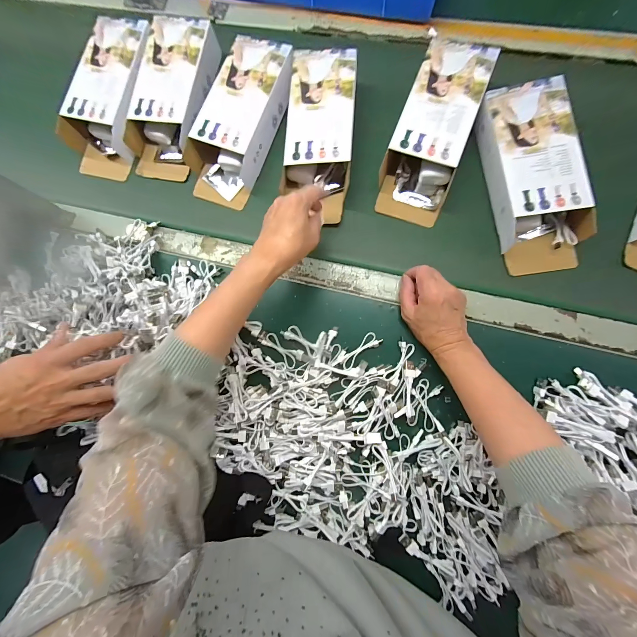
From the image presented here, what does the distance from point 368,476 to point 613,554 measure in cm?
23.0

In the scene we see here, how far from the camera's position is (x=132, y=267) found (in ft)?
1.333

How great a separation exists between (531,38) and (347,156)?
376 mm

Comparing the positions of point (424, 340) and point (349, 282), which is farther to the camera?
point (349, 282)

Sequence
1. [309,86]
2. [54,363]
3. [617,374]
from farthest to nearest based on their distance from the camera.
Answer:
[309,86] → [617,374] → [54,363]

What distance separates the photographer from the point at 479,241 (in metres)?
0.416

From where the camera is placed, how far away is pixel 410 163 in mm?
427

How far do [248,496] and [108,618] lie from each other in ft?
0.810

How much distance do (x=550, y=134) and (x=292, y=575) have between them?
0.572m

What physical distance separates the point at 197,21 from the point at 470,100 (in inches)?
17.66

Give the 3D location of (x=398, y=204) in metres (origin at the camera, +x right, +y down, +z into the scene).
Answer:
(0.123, -0.176, 0.424)

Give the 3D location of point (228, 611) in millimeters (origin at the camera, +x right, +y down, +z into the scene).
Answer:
(-62, 202, 190)

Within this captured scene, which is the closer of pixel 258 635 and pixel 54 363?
pixel 258 635

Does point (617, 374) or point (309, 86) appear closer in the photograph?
point (617, 374)

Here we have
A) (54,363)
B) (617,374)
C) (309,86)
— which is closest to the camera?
(54,363)

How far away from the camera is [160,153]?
1.573 ft

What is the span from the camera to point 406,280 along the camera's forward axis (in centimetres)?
38.9

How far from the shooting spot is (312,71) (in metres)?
0.414

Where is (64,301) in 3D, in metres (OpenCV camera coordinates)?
(-0.351, -0.024, 0.381)

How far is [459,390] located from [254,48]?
574 mm

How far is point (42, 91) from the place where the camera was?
0.625 m

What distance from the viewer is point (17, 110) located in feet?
1.976

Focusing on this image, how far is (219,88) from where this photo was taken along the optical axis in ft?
1.397
